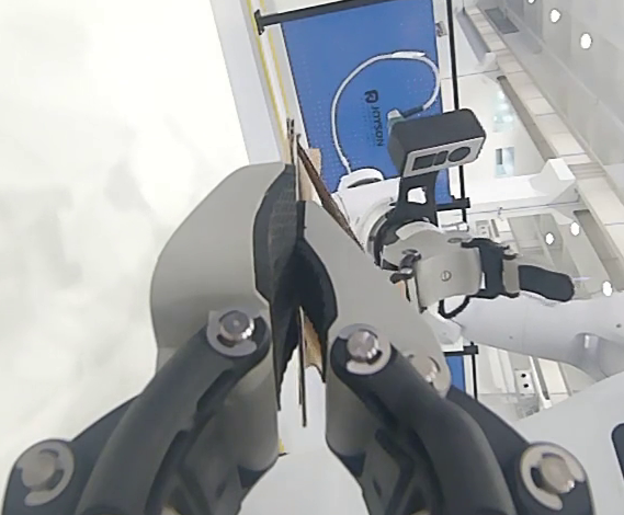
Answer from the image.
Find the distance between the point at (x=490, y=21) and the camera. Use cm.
759.6 centimetres.
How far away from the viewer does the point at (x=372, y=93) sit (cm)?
334.0 centimetres.
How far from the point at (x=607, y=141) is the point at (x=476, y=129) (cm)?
720.5 centimetres.
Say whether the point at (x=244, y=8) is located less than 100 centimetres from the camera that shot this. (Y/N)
N.
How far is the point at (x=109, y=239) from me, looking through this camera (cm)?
45.9 centimetres.
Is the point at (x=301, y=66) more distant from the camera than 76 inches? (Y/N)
Y.
